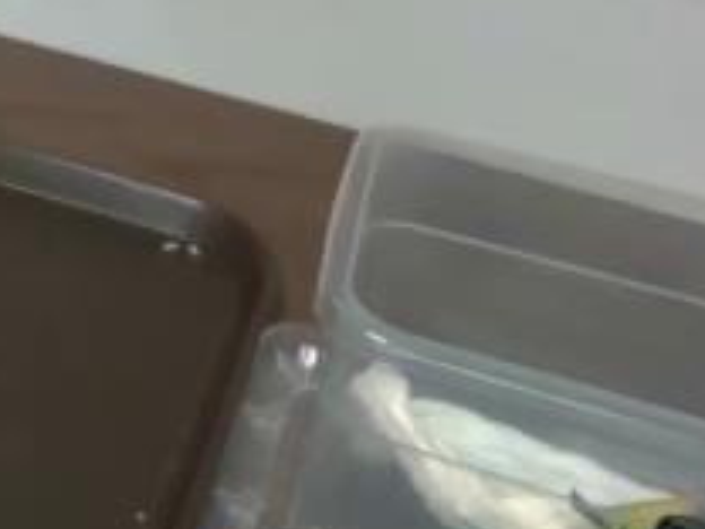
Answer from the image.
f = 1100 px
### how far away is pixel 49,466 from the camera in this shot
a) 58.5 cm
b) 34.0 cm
b

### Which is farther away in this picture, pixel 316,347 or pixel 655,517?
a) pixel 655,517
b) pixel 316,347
b

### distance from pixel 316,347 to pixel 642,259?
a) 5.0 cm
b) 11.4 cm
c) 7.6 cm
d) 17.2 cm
b

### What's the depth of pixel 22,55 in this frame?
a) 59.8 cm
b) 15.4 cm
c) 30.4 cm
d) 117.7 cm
a

